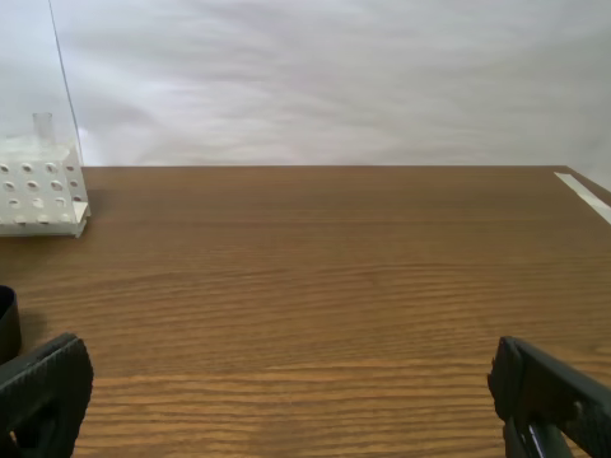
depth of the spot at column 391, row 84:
59.7 centimetres
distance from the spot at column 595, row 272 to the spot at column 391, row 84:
34.5 centimetres
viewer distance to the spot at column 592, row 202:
60.5 centimetres
